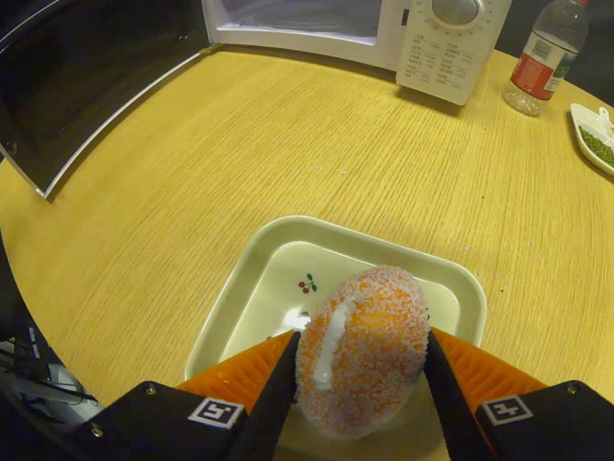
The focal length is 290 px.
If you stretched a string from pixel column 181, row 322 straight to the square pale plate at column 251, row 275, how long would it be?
roughly 6.3 cm

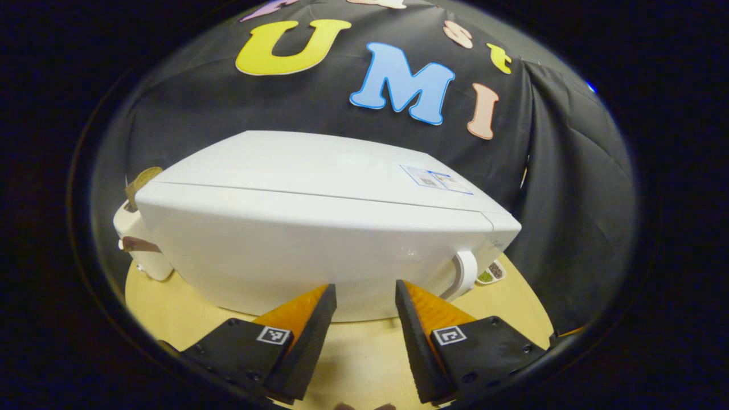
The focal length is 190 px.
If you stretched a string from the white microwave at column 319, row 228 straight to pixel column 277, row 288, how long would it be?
roughly 10.1 cm

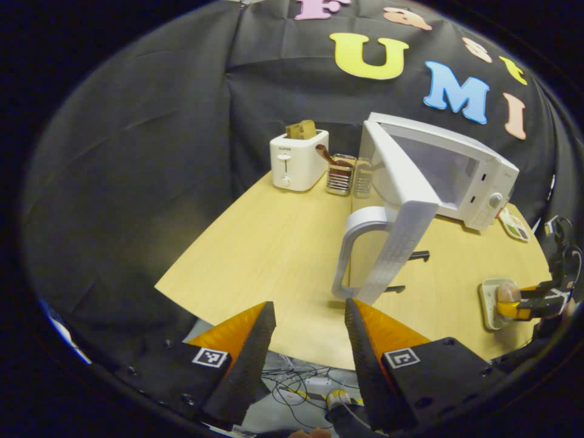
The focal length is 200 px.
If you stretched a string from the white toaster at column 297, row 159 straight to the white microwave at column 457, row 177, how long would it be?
roughly 49.8 cm

